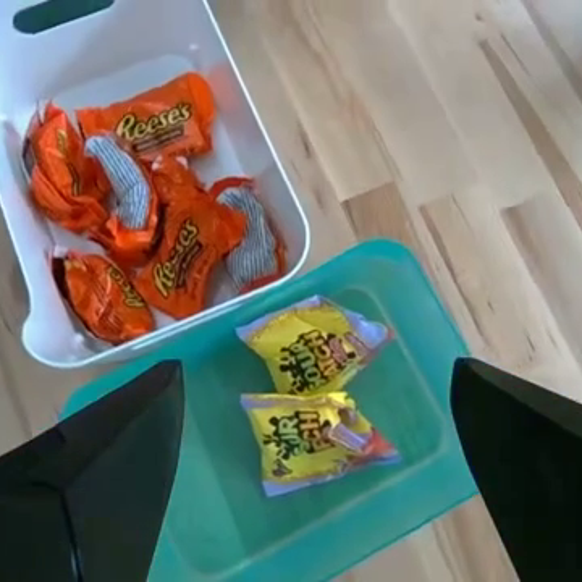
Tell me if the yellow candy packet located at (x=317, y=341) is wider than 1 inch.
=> yes
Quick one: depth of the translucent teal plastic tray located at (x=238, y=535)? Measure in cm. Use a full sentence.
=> In this image, the depth of the translucent teal plastic tray located at (x=238, y=535) is roughly 29.0 centimeters.
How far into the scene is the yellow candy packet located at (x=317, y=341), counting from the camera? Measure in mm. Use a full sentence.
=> Looking through the camera, the yellow candy packet located at (x=317, y=341) is about 276 millimeters away.
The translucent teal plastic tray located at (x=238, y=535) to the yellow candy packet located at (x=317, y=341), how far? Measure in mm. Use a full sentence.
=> The segment joining the translucent teal plastic tray located at (x=238, y=535) and the yellow candy packet located at (x=317, y=341) has a length of 118 millimeters.
